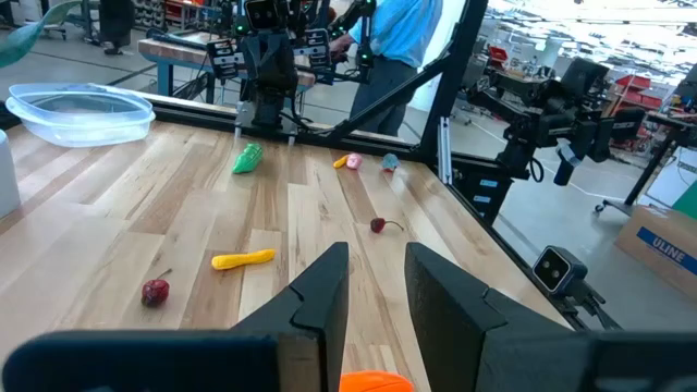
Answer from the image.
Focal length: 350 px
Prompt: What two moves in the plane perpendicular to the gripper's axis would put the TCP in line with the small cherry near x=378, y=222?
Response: The in-plane displacement from the gripper axis to the small cherry near x=378, y=222 amounts to 2.6 cm to the right and 14.2 cm down.

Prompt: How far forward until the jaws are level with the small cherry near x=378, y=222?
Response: Ignoring sideways offset, the small cherry near x=378, y=222 is ahead of the fingertips along the tool axis by 35.4 cm.

